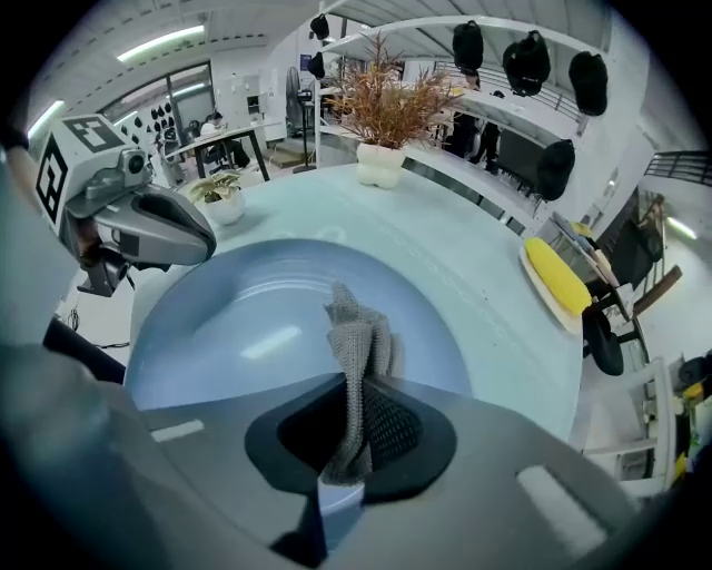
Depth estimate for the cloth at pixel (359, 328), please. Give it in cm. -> That's 10.9 cm.
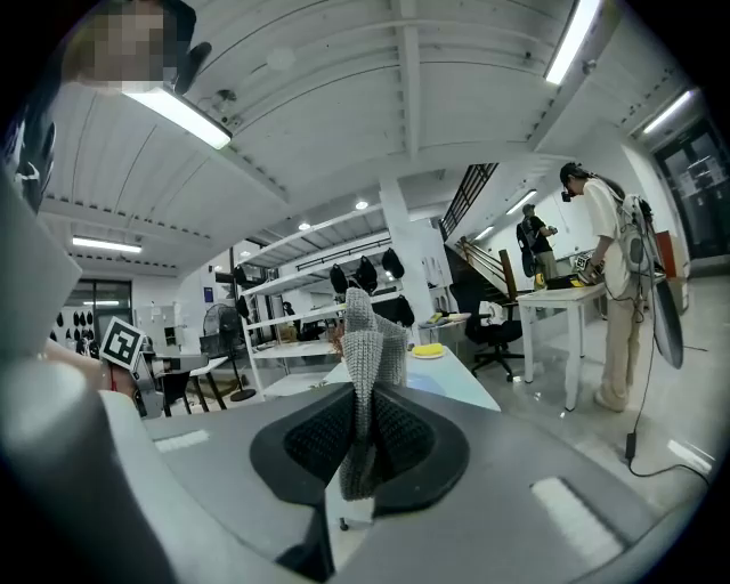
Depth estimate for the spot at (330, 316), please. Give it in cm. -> That's 313.1 cm.
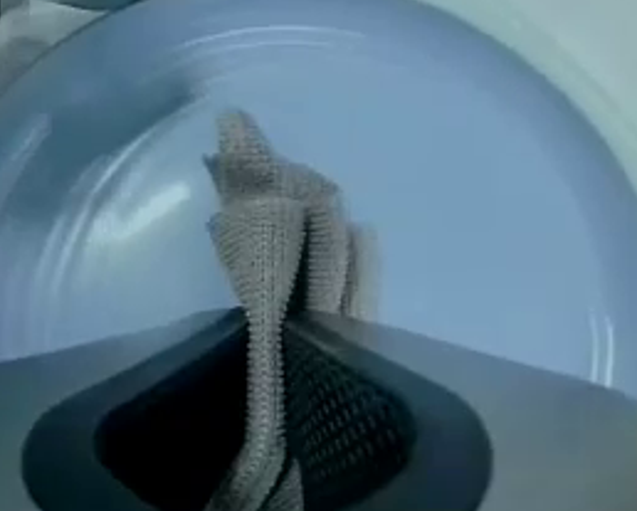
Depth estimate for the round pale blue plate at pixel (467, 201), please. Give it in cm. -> That's 15.2 cm.
